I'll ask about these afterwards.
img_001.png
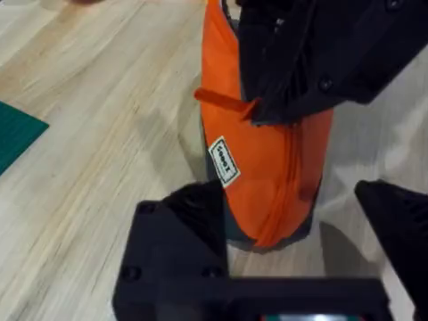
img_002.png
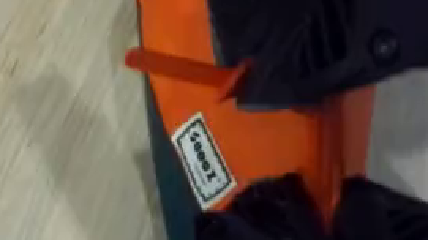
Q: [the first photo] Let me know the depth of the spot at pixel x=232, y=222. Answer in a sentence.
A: It's roughly 24.4 centimeters from the lens.
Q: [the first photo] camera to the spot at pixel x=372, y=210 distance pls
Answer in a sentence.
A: It's 17.2 centimeters away.
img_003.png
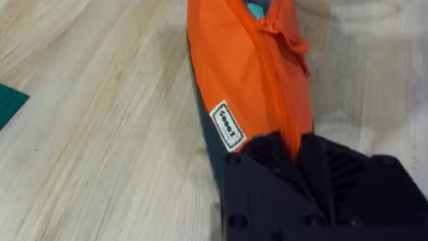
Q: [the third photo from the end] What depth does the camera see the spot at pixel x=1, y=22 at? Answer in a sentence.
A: The spot at pixel x=1, y=22 sits about 41.2 centimeters away.
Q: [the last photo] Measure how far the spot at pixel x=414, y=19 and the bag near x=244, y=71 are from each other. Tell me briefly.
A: Somewhere around 27.0 centimeters.
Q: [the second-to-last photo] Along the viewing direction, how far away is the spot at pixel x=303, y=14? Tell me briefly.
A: About 14.2 centimeters.
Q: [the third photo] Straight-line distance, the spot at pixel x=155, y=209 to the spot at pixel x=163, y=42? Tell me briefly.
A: Roughly 17.8 centimeters in a straight line.
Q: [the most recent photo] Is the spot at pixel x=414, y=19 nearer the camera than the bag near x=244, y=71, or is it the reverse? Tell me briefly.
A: The bag near x=244, y=71, I think.
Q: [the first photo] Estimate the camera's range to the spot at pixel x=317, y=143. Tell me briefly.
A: Close to 22.1 centimeters.
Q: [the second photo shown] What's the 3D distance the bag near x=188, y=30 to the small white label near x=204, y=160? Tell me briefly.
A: About 4.8 centimeters.
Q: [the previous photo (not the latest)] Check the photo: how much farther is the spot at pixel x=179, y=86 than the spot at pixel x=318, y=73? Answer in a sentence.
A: That's about 7.5 centimeters.
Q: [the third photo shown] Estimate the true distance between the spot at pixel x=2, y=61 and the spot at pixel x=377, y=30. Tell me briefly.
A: ~40.3 centimeters
